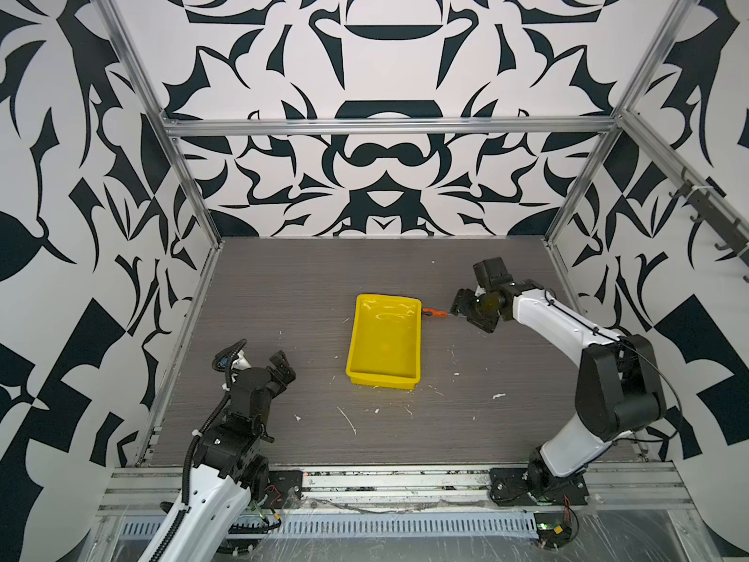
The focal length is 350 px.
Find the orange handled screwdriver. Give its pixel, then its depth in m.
(427, 312), 1.015 m
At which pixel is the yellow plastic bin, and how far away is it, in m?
(385, 343), 0.988 m
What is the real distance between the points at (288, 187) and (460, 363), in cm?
74.3
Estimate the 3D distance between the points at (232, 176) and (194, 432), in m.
0.763
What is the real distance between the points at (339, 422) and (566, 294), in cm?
80.2
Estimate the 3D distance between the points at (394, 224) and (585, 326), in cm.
78.3
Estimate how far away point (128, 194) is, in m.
0.849
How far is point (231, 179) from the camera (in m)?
1.095
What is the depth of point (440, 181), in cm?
111.9
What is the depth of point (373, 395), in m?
0.893
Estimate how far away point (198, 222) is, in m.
1.185
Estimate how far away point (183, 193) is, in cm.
109.4
